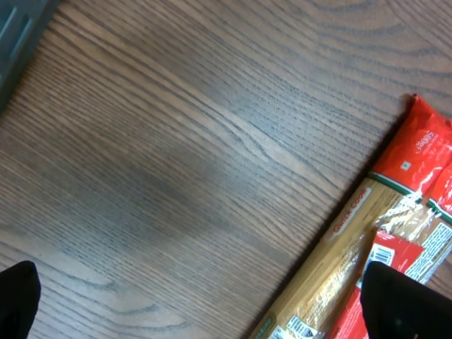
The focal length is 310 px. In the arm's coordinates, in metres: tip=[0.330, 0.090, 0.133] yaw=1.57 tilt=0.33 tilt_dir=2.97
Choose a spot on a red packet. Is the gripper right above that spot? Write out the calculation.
Red packet: at (395, 250)
Going straight down, the gripper lands at: (184, 189)
Error right in the image: about 0.142 m
Error up in the image: about -0.035 m
Image right, in the arm's axes = (cos(yaw), sin(yaw)) = (cos(1.57), sin(1.57)) = (0.001, 1.000)
Image up, in the arm's axes = (-sin(yaw), cos(yaw)) = (-1.000, 0.001)
Move = error right * image right + error up * image up = 0.142 * (0.001, 1.000) + (-0.035) * (-1.000, 0.001) = (0.035, 0.142) m
Goal = tip + move = (0.330, 0.090) + (0.035, 0.142) = (0.365, 0.232) m
Length of the move = sqrt(0.035^2 + 0.142^2) = 0.146 m
Lined up (within 0.02 m)? 0.146 >= 0.02, so no
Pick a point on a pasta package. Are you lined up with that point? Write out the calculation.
Pasta package: at (424, 192)
Going straight down, the gripper lands at: (184, 189)
Error right in the image: about 0.164 m
Error up in the image: about 0.004 m
Image right, in the arm's axes = (cos(yaw), sin(yaw)) = (cos(1.57), sin(1.57)) = (0.001, 1.000)
Image up, in the arm's axes = (-sin(yaw), cos(yaw)) = (-1.000, 0.001)
Move = error right * image right + error up * image up = 0.164 * (0.001, 1.000) + 0.004 * (-1.000, 0.001) = (-0.004, 0.164) m
Goal = tip + move = (0.330, 0.090) + (-0.004, 0.164) = (0.326, 0.254) m
Length of the move = sqrt((-0.004)^2 + 0.164^2) = 0.164 m
Lined up (within 0.02 m)? 0.164 >= 0.02, so no
